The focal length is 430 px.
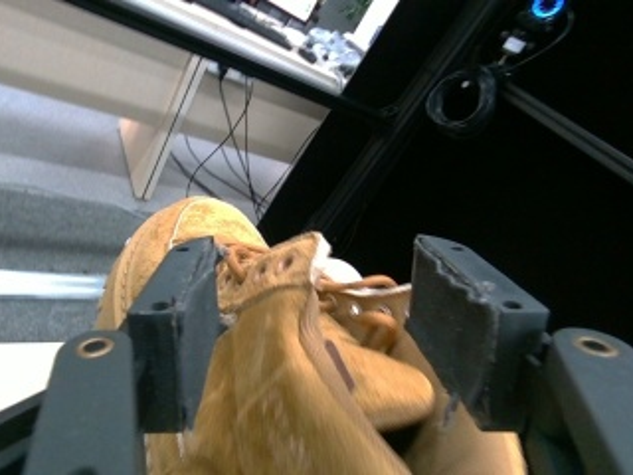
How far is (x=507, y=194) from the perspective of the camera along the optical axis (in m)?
1.102

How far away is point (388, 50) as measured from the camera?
3.796 ft

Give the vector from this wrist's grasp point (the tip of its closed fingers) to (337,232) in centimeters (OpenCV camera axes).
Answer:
(6.4, -2.3, 127.6)

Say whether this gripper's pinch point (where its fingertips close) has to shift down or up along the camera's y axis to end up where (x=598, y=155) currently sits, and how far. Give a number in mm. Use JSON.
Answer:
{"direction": "up", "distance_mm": 182}

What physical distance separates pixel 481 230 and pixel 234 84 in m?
0.954

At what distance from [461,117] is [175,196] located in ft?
3.908

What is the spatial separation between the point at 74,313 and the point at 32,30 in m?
0.813

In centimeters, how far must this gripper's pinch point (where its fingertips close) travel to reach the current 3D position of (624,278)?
105.6

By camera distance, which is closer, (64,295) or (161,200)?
(64,295)

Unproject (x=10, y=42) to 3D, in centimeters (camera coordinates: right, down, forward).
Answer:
(-87.3, -55.8, 114.8)

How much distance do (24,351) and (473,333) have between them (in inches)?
16.84

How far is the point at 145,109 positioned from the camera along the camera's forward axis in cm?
145.5

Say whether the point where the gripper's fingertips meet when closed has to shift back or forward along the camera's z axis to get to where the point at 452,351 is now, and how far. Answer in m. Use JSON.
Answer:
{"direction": "back", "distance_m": 0.022}

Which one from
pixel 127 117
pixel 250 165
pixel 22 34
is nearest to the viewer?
pixel 22 34

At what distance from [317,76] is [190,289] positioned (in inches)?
56.90

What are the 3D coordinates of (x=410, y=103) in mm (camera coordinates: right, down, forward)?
(255, -367, 1204)

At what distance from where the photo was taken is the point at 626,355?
0.228 feet

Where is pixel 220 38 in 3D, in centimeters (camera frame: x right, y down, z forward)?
(-21.5, -44.4, 94.1)

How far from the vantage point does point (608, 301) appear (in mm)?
963

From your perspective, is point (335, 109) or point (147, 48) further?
point (147, 48)

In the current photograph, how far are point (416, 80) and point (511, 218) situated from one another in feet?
1.471

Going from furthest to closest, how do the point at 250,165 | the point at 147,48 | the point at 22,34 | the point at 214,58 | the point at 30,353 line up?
the point at 250,165
the point at 147,48
the point at 22,34
the point at 214,58
the point at 30,353

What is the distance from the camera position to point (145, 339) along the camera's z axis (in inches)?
2.82

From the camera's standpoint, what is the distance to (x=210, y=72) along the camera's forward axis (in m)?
1.437

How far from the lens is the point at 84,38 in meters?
1.216

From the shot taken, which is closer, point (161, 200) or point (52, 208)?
point (52, 208)

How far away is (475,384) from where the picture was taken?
83 mm
